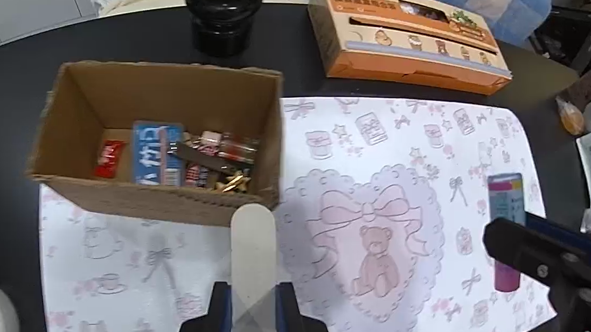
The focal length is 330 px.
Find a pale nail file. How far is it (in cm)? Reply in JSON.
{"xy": [252, 225], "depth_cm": 12.2}
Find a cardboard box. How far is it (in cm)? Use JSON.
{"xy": [384, 33], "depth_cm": 36.9}
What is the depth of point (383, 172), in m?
0.400
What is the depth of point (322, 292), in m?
0.360
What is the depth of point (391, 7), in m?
0.381
